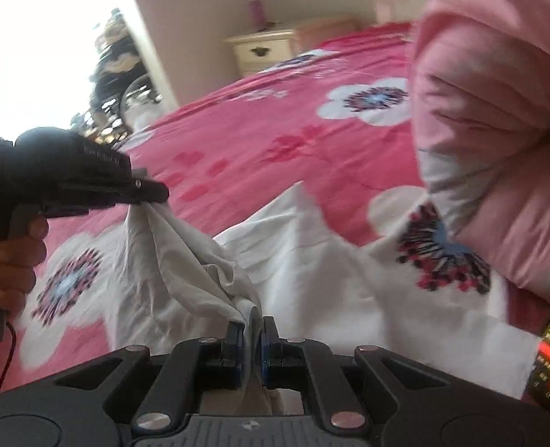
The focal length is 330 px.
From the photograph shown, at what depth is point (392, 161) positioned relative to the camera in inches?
16.27

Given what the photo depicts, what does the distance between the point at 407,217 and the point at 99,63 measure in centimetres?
199.2

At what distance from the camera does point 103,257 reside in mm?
416

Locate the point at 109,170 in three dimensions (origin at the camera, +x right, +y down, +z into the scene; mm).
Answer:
(-109, -37, 203)

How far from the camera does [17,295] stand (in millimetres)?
175

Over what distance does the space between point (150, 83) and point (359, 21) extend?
1.188 metres

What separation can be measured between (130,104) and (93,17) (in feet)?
4.011

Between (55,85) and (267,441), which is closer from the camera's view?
(267,441)

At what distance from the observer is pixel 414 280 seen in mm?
267

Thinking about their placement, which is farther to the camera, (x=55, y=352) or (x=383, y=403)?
(x=55, y=352)

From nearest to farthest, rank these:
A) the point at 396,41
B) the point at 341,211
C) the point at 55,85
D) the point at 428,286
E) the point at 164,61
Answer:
the point at 428,286, the point at 341,211, the point at 396,41, the point at 164,61, the point at 55,85

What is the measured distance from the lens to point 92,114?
180.8 cm

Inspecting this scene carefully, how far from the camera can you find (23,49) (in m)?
1.892

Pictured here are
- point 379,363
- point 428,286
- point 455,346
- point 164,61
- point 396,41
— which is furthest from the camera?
point 164,61

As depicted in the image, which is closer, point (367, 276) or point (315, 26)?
point (367, 276)

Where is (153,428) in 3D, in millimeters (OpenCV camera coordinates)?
(-23, 38, 52)

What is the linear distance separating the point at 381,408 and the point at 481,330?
19.4 centimetres

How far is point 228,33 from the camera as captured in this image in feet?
5.051

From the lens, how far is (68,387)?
58 mm

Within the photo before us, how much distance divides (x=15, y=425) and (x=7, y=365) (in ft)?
1.342

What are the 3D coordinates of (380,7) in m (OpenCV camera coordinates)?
(0.414, -0.833, 1.057)

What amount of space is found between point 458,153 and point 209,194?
34.2cm

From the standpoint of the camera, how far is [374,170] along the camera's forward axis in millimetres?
410
